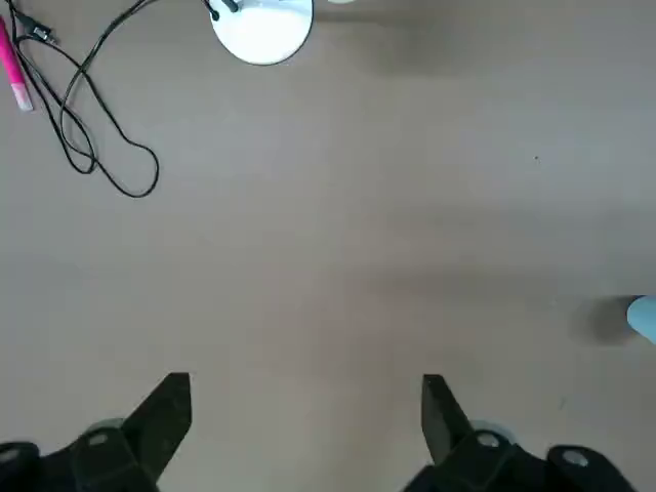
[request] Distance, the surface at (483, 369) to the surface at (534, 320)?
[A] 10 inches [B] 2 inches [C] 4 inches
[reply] C
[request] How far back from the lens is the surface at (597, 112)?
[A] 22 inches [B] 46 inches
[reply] A
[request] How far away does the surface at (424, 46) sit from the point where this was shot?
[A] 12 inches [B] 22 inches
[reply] B
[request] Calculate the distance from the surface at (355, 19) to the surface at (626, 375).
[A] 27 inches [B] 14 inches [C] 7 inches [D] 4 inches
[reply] A
